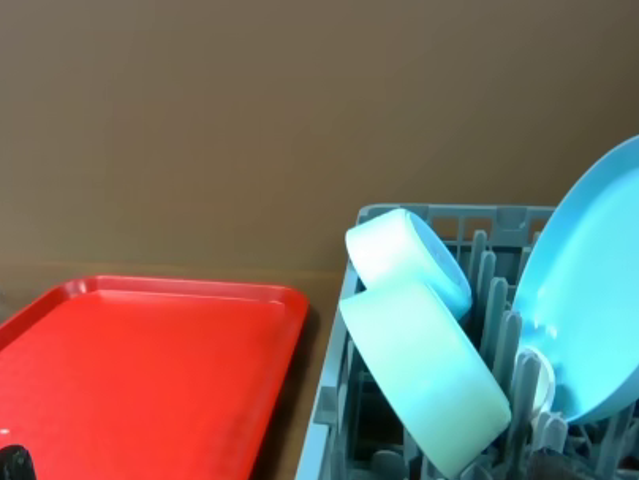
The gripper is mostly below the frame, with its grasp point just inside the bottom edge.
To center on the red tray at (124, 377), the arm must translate left.
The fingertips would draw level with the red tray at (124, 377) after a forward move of 30 centimeters.
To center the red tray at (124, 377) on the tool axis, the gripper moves 14 centimeters to the left and 19 centimeters down.
